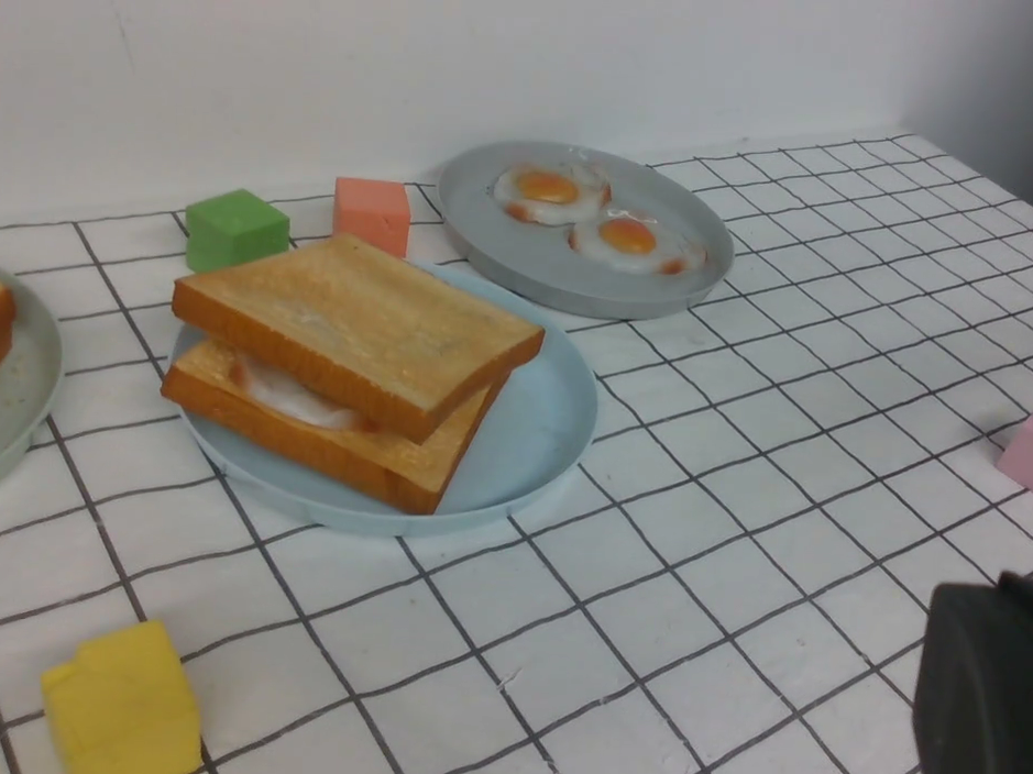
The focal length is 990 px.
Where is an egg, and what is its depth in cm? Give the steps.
Pixel: (545, 194)
Edges: (493, 196), (609, 193)
Size in the image = sqrt((609 - 493)**2 + (196 - 193)**2) = 116 px
True size ~ 8.1 cm
Distance = focal length * true size / size in the image = 990 * 8.1 / 116 = 69.1 cm
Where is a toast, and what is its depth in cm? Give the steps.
Pixel: (398, 471)
Edges: (183, 407), (467, 448)
Size in the image = sqrt((467 - 183)**2 + (448 - 407)**2) = 287 px
True size ~ 11.8 cm
Distance = focal length * true size / size in the image = 990 * 11.8 / 287 = 40.7 cm
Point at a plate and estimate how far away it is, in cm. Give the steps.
Pixel: (520, 254)
Edges: (440, 200), (732, 264)
Size in the image = sqrt((732 - 440)**2 + (264 - 200)**2) = 299 px
True size ~ 18.9 cm
Distance = focal length * true size / size in the image = 990 * 18.9 / 299 = 62.6 cm
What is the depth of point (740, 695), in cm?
40.7
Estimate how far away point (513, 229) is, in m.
0.63
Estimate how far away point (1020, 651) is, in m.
0.10
